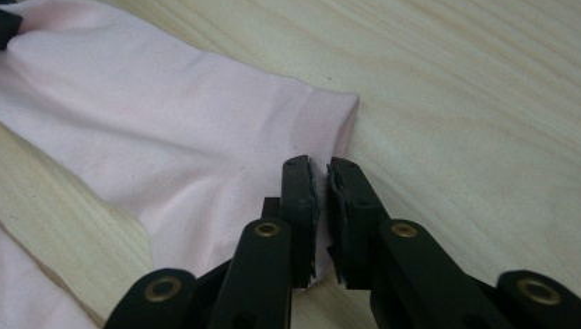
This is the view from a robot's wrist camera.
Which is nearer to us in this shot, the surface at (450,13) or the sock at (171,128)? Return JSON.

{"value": "sock at (171,128)"}

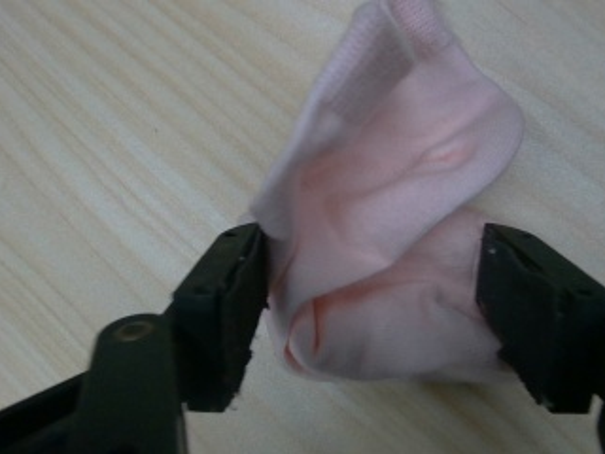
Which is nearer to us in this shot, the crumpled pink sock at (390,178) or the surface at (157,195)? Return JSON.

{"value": "crumpled pink sock at (390,178)"}

